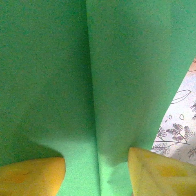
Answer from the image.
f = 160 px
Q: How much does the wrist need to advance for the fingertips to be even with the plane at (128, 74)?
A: It's 6 mm.
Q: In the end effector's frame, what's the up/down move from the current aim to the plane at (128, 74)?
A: About 49 mm up.
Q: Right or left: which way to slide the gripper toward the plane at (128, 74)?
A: Right for the plane at (128, 74).
